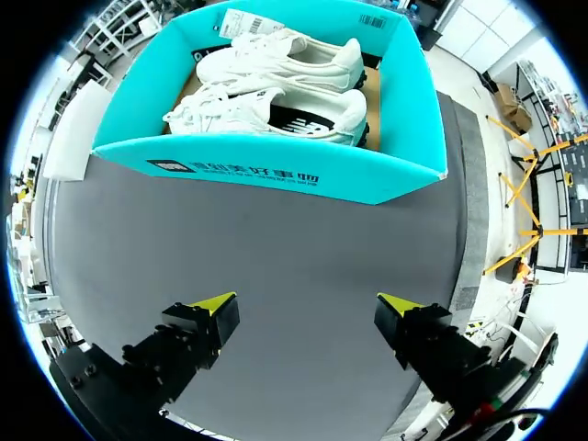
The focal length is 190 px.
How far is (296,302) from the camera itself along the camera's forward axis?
264mm

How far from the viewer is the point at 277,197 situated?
26.7cm

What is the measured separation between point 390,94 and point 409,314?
0.29 metres

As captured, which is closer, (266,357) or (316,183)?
(316,183)

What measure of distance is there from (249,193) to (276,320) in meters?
0.19

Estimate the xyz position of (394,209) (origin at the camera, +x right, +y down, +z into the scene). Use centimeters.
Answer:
(13.0, -2.4, 26.8)

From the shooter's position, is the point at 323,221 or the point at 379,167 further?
the point at 323,221

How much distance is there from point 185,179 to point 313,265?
248mm

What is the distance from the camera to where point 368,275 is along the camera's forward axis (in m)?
0.27

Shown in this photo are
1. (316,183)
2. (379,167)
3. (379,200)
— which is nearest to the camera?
(379,167)

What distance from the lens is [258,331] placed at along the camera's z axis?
26.3 cm

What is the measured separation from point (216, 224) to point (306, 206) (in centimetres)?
13.7

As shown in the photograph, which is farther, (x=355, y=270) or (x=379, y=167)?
(x=355, y=270)

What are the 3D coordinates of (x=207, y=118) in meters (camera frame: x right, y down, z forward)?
(-0.114, -0.122, 0.173)

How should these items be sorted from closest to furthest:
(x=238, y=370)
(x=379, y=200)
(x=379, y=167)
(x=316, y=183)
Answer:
(x=379, y=167) → (x=316, y=183) → (x=379, y=200) → (x=238, y=370)

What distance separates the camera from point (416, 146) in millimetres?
156

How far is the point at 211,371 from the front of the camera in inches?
10.20

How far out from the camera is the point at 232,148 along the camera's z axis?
5.09 inches

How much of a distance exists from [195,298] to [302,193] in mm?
241

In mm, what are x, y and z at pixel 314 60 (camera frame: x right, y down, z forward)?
(11, -258, 218)

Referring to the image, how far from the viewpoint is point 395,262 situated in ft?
0.88

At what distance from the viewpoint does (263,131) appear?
17.2 centimetres

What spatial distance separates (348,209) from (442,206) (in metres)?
0.17
